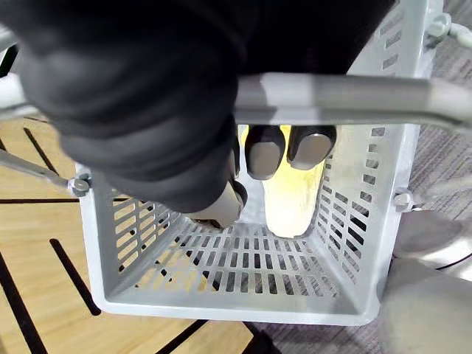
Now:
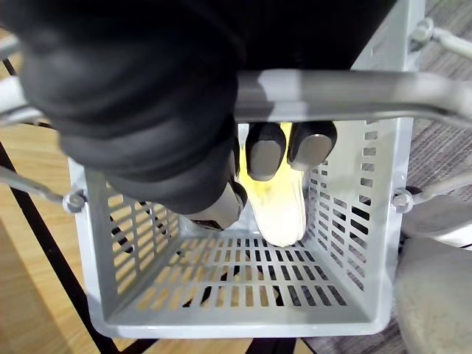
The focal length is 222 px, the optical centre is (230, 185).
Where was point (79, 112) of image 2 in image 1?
on the gripper
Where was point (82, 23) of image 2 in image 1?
on the gripper
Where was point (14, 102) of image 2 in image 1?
on the gripper
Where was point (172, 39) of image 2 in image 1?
on the gripper
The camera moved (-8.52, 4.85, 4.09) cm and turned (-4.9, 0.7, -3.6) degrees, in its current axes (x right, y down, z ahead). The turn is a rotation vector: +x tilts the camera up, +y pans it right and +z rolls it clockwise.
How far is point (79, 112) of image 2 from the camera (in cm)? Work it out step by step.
Same point in image 1: it moves with the camera, so can't triangulate
Depth ≈ 4.4 cm
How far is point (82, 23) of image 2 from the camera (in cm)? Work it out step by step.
Same point in image 1: it moves with the camera, so can't triangulate
Depth ≈ 3.6 cm
